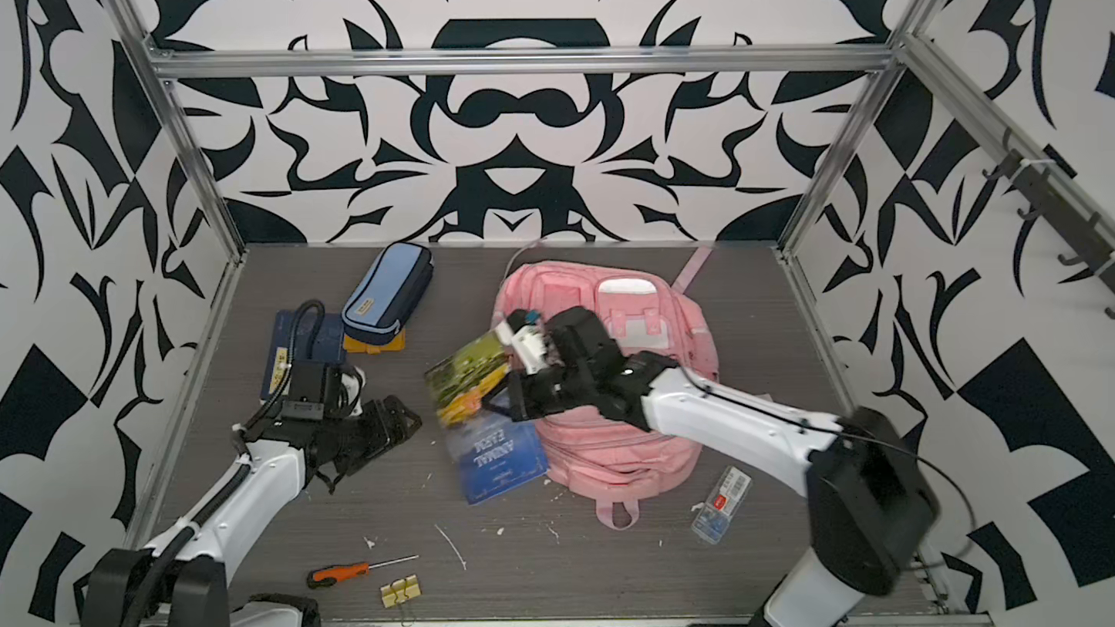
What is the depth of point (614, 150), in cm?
112.0
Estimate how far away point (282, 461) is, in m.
0.586
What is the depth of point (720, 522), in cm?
85.8
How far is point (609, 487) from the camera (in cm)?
85.0
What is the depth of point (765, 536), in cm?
85.5
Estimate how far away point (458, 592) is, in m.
0.815
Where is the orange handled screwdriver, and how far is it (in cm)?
(320, 578), 80.3 cm
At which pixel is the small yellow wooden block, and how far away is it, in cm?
(394, 593), 78.6 cm
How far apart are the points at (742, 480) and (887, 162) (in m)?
0.587
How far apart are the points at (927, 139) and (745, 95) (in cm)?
28.5
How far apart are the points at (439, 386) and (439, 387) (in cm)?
0.2
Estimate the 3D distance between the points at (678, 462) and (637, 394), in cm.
30.8
